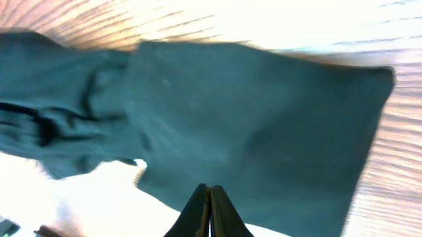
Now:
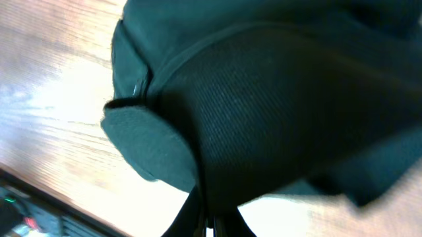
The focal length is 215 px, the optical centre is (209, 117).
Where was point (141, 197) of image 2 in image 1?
out of view
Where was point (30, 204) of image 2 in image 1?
out of view
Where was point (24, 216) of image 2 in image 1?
out of view
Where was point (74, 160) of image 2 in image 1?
[103, 220]
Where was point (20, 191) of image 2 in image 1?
out of view
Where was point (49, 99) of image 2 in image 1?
hidden
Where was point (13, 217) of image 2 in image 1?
out of view
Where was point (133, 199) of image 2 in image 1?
out of view
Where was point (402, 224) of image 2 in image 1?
out of view
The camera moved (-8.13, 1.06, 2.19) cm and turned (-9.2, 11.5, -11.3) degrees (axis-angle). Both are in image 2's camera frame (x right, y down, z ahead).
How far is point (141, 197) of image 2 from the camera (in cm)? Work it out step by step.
Match in image 1: out of view, so can't triangulate
Estimated depth ≈ 31.2 cm
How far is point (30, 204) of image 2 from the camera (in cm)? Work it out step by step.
Match in image 1: out of view, so can't triangulate
Estimated depth ≈ 38.6 cm
